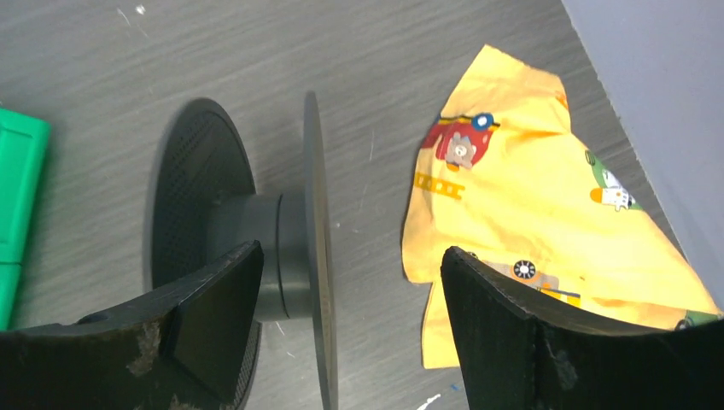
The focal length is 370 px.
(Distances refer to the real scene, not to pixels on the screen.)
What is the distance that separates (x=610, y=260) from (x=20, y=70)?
0.554m

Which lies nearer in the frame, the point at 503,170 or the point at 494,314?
the point at 494,314

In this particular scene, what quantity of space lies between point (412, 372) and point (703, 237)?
1.044ft

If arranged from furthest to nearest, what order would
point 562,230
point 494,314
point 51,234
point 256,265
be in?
point 51,234, point 562,230, point 256,265, point 494,314

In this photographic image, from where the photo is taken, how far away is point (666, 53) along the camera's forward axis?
326 millimetres

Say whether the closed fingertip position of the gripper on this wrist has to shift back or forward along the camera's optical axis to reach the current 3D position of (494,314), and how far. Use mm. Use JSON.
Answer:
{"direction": "back", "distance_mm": 55}

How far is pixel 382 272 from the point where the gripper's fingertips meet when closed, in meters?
0.195

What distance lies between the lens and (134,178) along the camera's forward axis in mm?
337

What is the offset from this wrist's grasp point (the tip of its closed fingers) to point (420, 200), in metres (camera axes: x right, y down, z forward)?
(0.060, -0.026, 0.184)

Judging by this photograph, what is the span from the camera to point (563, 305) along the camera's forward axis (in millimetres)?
88

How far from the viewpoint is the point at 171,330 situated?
0.261 ft

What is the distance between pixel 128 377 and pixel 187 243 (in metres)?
0.117

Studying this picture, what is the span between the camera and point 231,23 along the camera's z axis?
0.355 m

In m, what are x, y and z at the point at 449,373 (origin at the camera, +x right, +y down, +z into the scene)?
(0.083, 0.148, 0.332)

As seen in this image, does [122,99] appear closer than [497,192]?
No

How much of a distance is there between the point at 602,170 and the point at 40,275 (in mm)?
495

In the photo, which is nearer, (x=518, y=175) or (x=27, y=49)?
(x=518, y=175)

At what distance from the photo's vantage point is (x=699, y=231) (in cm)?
36.3

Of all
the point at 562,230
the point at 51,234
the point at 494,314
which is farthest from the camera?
the point at 51,234

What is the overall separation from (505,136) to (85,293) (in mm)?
399

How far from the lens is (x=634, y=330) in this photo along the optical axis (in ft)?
0.215

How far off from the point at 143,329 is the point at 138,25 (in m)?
0.385

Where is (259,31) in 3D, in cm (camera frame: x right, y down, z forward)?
(-9.4, -17.3, 35.6)

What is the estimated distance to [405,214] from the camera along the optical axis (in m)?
0.344

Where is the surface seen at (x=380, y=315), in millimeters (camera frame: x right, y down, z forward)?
(21, 96, 334)

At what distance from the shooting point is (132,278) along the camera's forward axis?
329mm

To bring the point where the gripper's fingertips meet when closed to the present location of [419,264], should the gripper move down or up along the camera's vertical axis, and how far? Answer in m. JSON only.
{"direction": "down", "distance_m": 0.032}
